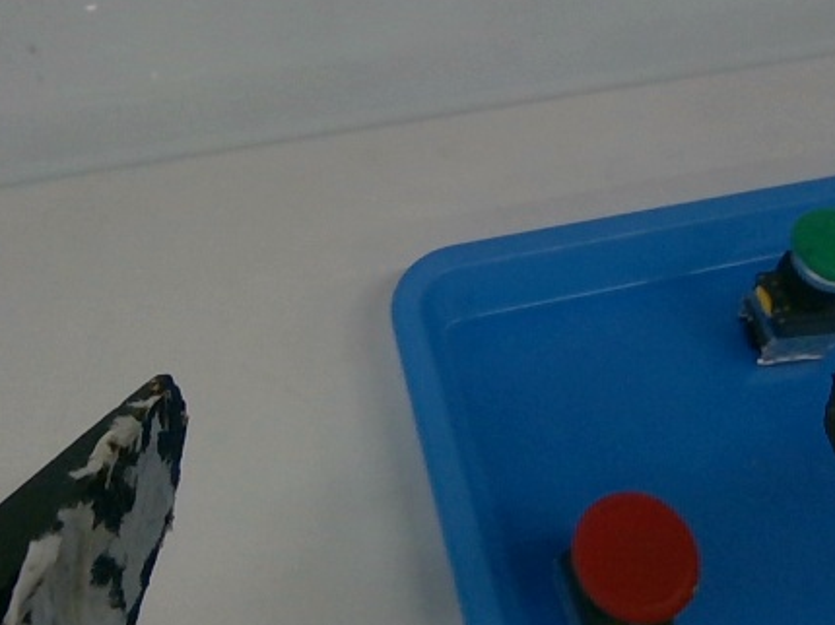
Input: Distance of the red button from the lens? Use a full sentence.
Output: From the lens, the red button is about 237 millimetres away.
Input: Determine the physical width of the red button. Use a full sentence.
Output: The estimated width of the red button is 37 millimetres.
